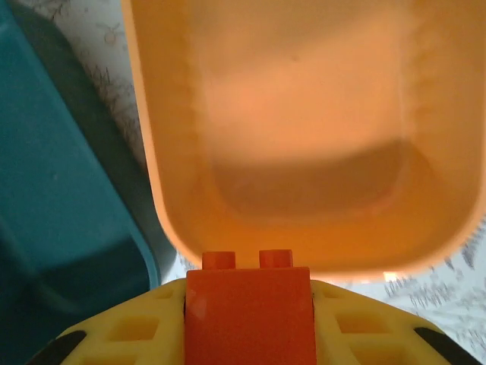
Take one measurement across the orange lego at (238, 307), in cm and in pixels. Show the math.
True size ≈ 3.1 cm
Edges: (184, 307), (313, 307)
Size in pixels = 313 - 184 = 129 px
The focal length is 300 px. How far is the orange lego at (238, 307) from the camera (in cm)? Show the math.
Depth = focal length * true size / size in pixels = 300 * 3.1 / 129 = 7.2 cm
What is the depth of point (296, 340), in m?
0.063
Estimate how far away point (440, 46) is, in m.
0.157
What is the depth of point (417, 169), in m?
0.186
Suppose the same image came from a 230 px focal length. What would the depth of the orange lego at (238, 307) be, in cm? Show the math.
Depth = focal length * true size / size in pixels = 230 * 3.1 / 129 = 5.5 cm
